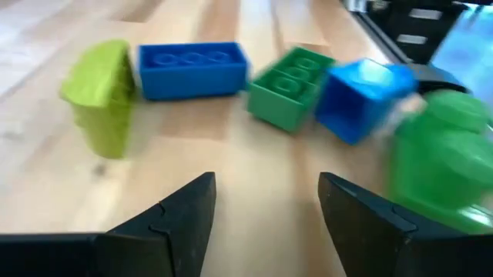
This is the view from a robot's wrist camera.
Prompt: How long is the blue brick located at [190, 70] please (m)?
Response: I make the blue brick located at [190, 70] about 0.061 m.

